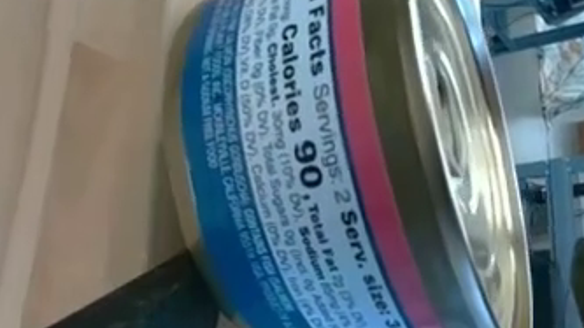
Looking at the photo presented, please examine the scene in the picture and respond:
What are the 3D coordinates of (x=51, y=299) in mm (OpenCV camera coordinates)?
(-97, 55, 241)

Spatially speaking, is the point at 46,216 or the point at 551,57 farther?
the point at 551,57

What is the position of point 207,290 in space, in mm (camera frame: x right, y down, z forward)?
(-15, 23, 106)

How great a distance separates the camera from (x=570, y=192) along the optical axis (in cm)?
257.5

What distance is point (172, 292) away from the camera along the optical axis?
0.292ft

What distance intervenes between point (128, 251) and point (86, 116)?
6.83 inches

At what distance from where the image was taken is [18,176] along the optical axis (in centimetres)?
23.8

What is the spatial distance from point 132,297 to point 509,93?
3.74 m

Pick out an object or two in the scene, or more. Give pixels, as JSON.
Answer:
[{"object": "upright can", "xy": [337, 162]}]

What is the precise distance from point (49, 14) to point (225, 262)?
0.20 meters

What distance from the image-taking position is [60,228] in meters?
0.25

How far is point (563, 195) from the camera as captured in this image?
2582mm

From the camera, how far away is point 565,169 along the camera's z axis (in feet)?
8.60

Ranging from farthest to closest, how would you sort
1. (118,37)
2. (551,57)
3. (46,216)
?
(551,57)
(118,37)
(46,216)

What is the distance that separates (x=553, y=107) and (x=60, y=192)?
14.706 feet

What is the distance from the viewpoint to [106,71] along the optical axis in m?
0.28

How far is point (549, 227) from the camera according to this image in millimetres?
2601

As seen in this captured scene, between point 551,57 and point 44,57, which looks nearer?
point 44,57
